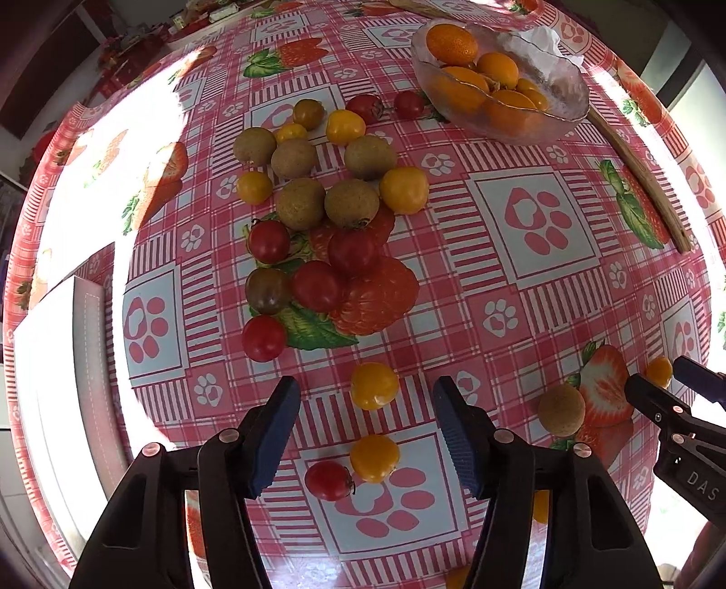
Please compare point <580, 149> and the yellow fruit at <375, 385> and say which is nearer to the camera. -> The yellow fruit at <375, 385>
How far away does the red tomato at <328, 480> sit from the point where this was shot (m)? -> 0.104 m
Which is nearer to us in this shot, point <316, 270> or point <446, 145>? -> Point <316, 270>
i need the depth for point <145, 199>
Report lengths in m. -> 0.160 m
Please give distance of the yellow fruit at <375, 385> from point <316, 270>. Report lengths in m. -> 0.054 m
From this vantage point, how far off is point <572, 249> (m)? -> 0.128 m
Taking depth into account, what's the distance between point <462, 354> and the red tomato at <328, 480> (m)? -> 0.083 m
